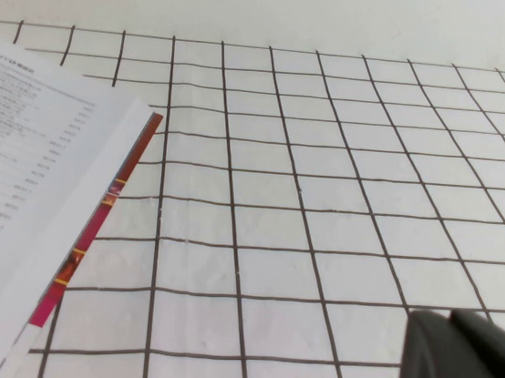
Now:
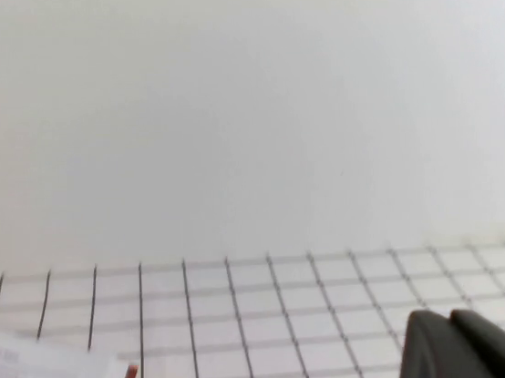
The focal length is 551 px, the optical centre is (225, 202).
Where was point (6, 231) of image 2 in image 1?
out of view
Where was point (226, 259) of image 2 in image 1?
[270, 46]
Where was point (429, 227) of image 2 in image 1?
[501, 47]
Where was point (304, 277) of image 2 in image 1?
[354, 75]
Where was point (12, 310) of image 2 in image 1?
[31, 46]
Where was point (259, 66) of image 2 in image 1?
out of view
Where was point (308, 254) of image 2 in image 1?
[362, 56]
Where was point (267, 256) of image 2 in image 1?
[315, 53]
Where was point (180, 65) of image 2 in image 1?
out of view
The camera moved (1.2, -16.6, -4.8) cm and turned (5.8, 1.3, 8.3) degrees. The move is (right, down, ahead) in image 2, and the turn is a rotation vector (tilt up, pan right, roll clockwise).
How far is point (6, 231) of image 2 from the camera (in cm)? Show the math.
In image 1: out of view, so can't triangulate
Depth by eye ≈ 56.0 cm
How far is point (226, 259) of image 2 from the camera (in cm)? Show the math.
In image 1: (270, 46)
Lens distortion: small
Corrected for the turn = (270, 46) rotated by (-5.8, -1.3, -8.3) degrees = (238, 101)
Parallax in y = 101 − 259 = -158 px
Pixels from centre = 101 − 202 = -101 px
Depth = (focal length × move down − pixels from centre × move ahead) ÷ parallax = (551 × (-16.6) − (-101) × (-4.8)) ÷ (-158) = (-9146.6 − 484.8) ÷ (-158) = -9631.4 ÷ (-158) = 61.0 cm
